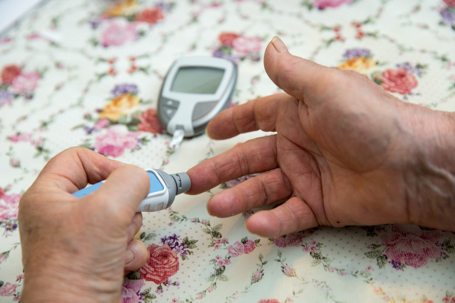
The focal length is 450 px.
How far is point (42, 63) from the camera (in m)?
0.417
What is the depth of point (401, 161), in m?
0.257
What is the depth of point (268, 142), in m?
0.311
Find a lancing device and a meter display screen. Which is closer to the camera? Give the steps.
Lancing device: at (157, 190), depth: about 26.3 cm
Meter display screen: at (197, 80), depth: about 36.8 cm
Compare the depths: 26.3 < 36.8
Closer: lancing device
